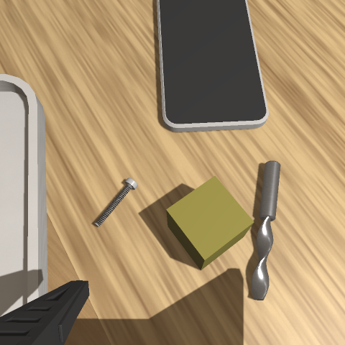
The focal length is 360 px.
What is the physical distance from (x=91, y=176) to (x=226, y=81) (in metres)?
0.108

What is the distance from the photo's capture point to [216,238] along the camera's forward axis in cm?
17.1

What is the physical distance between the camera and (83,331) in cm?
18.5

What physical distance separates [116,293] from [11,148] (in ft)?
0.362

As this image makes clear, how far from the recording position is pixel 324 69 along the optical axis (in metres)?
0.252

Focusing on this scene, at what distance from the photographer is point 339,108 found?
0.780 feet

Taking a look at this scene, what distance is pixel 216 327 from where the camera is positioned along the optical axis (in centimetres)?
18.4

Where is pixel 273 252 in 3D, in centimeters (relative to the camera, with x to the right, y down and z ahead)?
(5.7, 4.5, 19.9)

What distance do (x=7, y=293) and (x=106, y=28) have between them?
0.191 meters

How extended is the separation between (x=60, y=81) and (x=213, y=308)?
6.99 inches

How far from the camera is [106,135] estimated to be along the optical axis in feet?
0.758

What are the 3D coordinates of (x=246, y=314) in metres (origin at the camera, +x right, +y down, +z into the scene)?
(0.039, 0.075, 0.186)

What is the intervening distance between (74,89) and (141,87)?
45 mm

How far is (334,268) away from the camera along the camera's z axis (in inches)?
7.66

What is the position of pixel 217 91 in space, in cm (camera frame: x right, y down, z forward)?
(3.0, -5.4, 23.4)

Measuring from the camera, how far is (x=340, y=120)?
9.21 inches

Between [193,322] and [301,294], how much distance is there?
0.060 metres

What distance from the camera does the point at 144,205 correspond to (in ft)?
0.693
